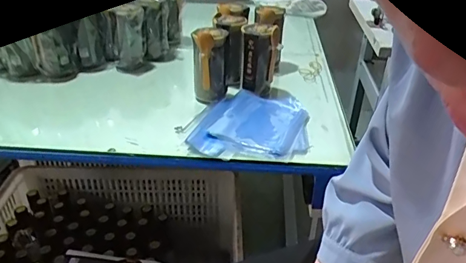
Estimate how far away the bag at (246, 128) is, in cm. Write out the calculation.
Edge pixels: (185, 141), (309, 144)
True span ≈ 21.9 cm
Apparent span = √((309 - 185)² + (144 - 141)²) = 124 px
Focal length ≈ 430 px
Distance from the camera = focal length × true span / apparent span = 430 × 21.9 / 124 = 75.9 cm
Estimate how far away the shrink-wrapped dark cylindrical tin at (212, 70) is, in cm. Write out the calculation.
Edge pixels: (209, 27), (209, 104)
True span ≈ 14.8 cm
Apparent span = 104 - 27 = 77 px
Distance from the camera = focal length × true span / apparent span = 430 × 14.8 / 77 = 82.6 cm
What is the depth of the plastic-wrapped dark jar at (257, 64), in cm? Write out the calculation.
Edge pixels: (260, 24), (260, 96)
True span ≈ 14.4 cm
Apparent span = 96 - 24 = 72 px
Distance from the camera = focal length × true span / apparent span = 430 × 14.4 / 72 = 86.0 cm
